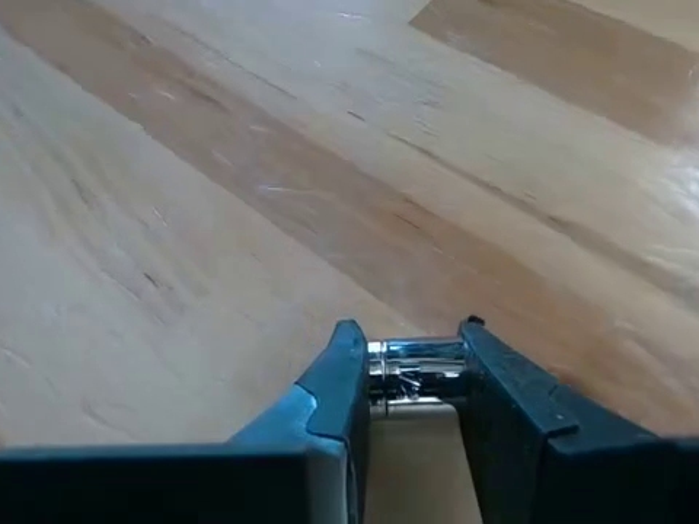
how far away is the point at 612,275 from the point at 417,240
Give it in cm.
5.0 cm
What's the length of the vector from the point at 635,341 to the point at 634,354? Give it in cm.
0.3 cm
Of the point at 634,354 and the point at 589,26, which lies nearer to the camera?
the point at 634,354
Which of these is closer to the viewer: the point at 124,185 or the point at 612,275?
the point at 612,275
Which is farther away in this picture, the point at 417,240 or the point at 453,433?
the point at 417,240
